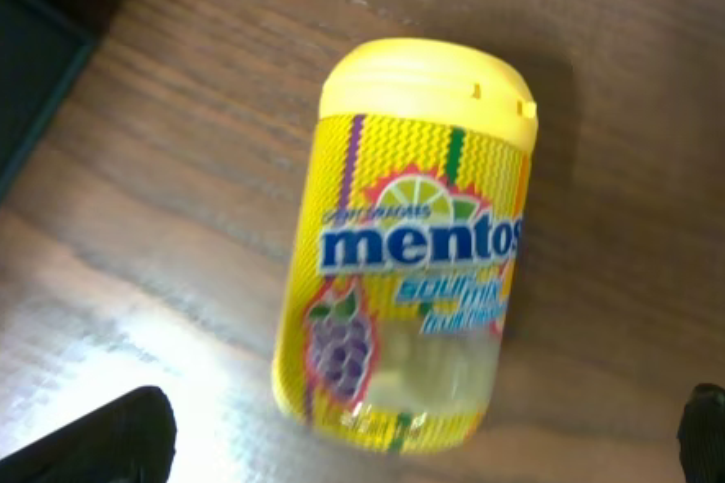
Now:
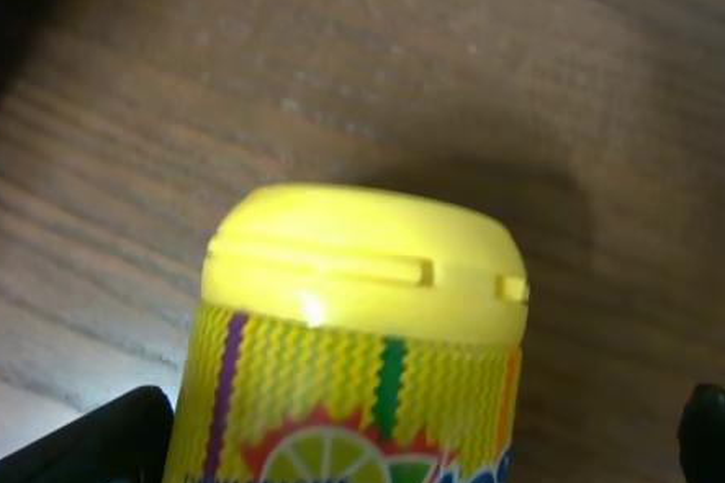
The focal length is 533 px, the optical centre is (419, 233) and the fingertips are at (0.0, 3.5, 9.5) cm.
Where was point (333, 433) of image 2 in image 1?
[420, 178]
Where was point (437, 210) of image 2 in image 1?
[482, 55]
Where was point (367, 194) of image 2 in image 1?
[437, 42]
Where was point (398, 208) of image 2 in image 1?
[458, 51]
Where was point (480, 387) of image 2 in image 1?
[506, 166]
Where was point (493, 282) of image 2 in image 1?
[516, 104]
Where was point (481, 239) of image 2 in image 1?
[509, 77]
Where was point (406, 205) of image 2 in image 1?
[463, 50]
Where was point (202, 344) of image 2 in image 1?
[332, 138]
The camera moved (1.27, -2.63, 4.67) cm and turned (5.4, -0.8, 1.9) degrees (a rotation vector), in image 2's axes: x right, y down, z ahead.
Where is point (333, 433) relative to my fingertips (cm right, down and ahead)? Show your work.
Match in image 1: (420, 178)
Lens distortion: small
With the camera's turn undone = (420, 178) rotated by (-5.4, 0.8, -1.9) degrees = (426, 228)
Parallax in y = 228 − 433 = -205 px
Pixels from centre = 228 − 233 = -5 px
Depth = (focal length × move down − pixels from centre × move ahead) ÷ parallax = (533 × (-2.63) − (-5) × 4.67) ÷ (-205) = (-1401.79 − (-23.35)) ÷ (-205) = -1378.44 ÷ (-205) = 6.7 cm
Right of the camera = (x − centre x) × depth ÷ focal length = (333 − 419) × 6.7 ÷ 533 = -1.1 cm
Down from the camera = (y − centre y) × depth ÷ focal length = (433 − 233) × 6.7 ÷ 533 = 2.5 cm
Offset = (right, down, depth) − fingertips = (-1.1, 2.5, 6.7) − (0.0, 3.5, 9.5) = (-1.1, -1.0, -2.8) cm
Would closing now pinch that exact spot? no
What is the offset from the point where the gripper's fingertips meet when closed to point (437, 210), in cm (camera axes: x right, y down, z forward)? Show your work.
Match in image 1: (482, 55)
Lens distortion: small
With the camera's turn undone = (482, 55) rotated by (-5.4, 0.8, -1.9) degrees = (483, 107)
Parallax in y = 107 − 210 = -103 px
Pixels from centre = 107 − 233 = -126 px
Depth = (focal length × move down − pixels from centre × move ahead) ÷ parallax = (533 × (-2.63) − (-126) × 4.67) ÷ (-103) = (-1401.79 − (-588.42)) ÷ (-103) = -813.37 ÷ (-103) = 7.9 cm
Right of the camera = (x − centre x) × depth ÷ focal length = (437 − 419) × 7.9 ÷ 533 = 0.3 cm
Down from the camera = (y − centre y) × depth ÷ focal length = (210 − 233) × 7.9 ÷ 533 = -0.3 cm
Offset = (right, down, depth) − fingertips = (0.3, -0.3, 7.9) − (0.0, 3.5, 9.5) = (0.3, -3.8, -1.6) cm
Would closing now pinch that exact spot? no
